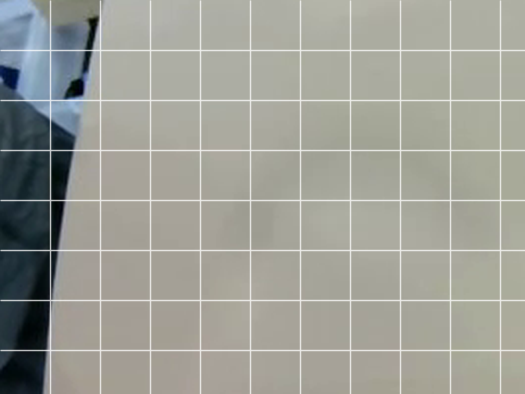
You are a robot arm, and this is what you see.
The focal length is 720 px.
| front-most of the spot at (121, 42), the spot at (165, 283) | the spot at (165, 283) |
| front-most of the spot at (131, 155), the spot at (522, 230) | the spot at (522, 230) |
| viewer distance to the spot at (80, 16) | 1805 mm |
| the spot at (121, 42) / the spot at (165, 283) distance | 244 mm |
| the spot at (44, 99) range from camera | 1803 mm |
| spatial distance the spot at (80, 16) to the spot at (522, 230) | 1558 mm |
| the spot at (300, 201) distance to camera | 544 mm |
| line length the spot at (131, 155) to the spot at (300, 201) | 159 mm |
